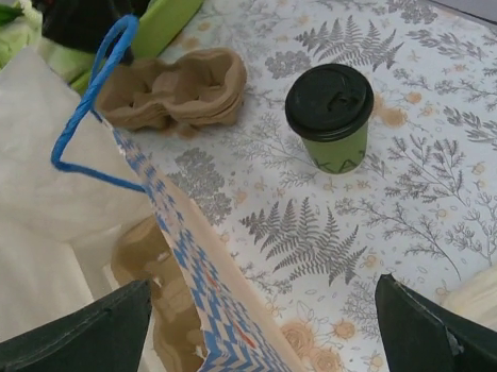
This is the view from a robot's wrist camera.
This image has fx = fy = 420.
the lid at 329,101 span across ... 87 millimeters
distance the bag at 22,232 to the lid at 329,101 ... 332 millimeters
